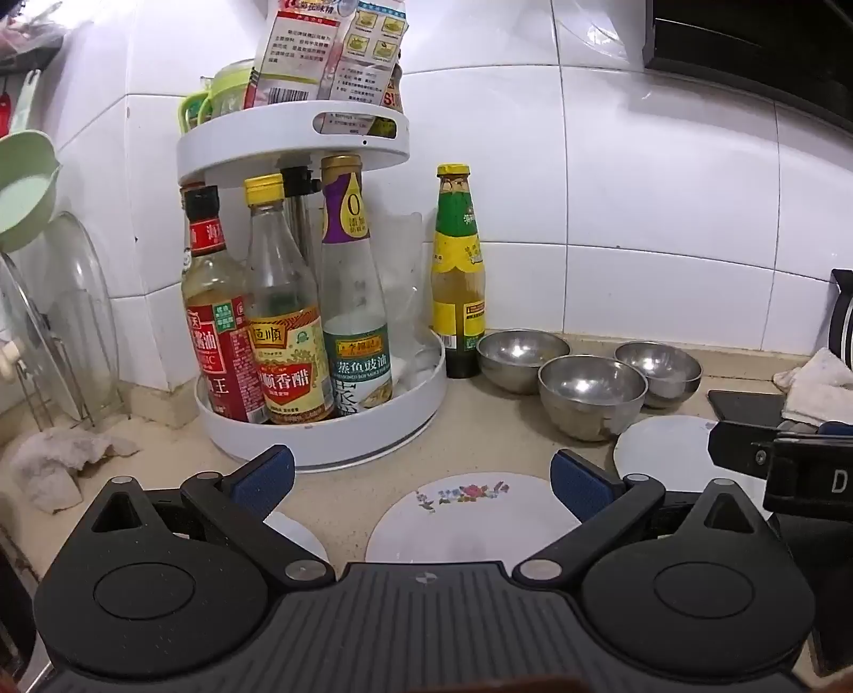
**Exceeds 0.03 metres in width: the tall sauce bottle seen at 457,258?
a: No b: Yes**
b

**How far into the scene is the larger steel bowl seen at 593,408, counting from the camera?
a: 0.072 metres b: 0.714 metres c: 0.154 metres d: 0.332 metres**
d

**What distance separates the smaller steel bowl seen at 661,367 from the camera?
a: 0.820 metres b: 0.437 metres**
b

